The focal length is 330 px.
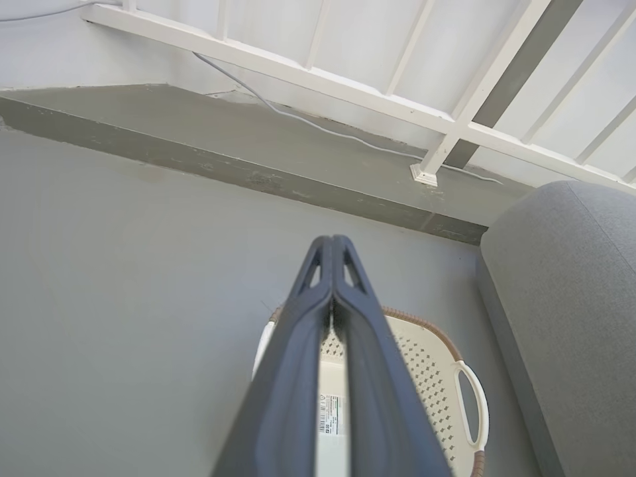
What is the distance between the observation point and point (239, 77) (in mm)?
895

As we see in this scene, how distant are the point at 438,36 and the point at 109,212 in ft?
2.949

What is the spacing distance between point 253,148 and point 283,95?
1.011ft

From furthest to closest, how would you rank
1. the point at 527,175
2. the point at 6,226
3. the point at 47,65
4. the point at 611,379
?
the point at 527,175
the point at 47,65
the point at 6,226
the point at 611,379

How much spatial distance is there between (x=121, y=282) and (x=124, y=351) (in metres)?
0.119

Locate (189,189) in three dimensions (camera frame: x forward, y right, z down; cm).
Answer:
(70.4, -28.1, -10.8)

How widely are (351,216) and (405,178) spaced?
0.649 ft

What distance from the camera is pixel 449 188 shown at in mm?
906

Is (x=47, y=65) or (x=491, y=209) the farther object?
(x=491, y=209)

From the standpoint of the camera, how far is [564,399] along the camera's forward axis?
452 mm

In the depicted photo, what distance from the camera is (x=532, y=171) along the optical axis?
1.078 m

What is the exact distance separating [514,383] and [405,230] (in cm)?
40.8

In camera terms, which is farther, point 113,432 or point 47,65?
point 47,65

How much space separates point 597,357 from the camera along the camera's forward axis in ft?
1.384

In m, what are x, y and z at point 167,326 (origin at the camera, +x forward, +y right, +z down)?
(0.508, -0.234, 0.138)

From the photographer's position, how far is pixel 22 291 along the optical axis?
1.552ft

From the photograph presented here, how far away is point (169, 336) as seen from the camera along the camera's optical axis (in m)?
0.499

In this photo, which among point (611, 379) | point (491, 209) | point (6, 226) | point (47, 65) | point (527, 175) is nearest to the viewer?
point (611, 379)

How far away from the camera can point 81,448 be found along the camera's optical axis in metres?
0.386

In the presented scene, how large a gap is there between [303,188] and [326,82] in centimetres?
23.9

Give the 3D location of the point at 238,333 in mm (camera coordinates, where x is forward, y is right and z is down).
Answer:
(535, -129, 156)

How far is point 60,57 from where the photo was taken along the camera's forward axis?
0.636 meters

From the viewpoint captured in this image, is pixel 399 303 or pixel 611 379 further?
pixel 399 303
